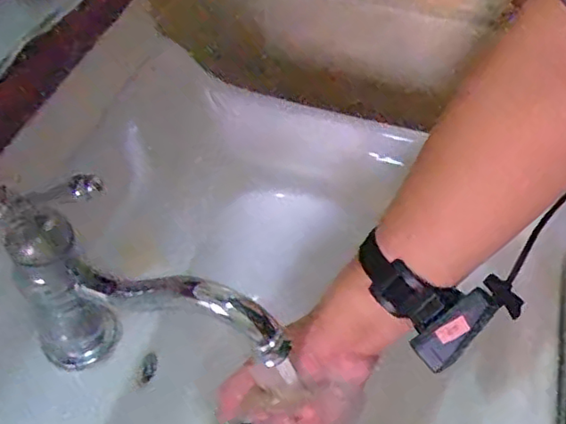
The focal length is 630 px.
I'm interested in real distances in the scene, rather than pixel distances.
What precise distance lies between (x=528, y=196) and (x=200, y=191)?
0.982 ft

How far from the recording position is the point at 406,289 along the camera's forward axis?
0.473 meters

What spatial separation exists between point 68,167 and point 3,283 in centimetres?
10.5

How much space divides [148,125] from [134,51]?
80 mm

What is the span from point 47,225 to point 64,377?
0.571 ft

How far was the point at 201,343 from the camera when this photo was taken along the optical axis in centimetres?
61.1

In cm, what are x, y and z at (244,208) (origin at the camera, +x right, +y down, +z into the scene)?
(-3.8, -0.3, 64.2)

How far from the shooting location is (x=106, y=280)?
474 mm

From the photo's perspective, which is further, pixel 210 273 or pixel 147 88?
pixel 210 273

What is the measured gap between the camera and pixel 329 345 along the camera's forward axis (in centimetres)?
49.9

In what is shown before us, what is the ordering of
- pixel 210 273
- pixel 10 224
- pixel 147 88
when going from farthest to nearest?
pixel 210 273
pixel 147 88
pixel 10 224

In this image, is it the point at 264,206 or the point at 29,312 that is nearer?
the point at 29,312

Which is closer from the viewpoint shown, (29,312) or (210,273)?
(29,312)

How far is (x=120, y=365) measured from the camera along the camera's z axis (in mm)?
581

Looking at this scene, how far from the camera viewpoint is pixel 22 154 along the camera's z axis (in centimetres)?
48.0

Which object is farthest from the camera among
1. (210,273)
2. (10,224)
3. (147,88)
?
(210,273)

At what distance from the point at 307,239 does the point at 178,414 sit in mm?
225

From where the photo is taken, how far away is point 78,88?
447 millimetres

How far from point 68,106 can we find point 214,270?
249mm

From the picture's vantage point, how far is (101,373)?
1.882 ft

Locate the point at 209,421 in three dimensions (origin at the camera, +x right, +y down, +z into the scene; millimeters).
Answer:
(-71, 203, 619)

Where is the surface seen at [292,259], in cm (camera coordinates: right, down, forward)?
(1.1, 5.2, 69.3)

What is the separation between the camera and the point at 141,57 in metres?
0.473
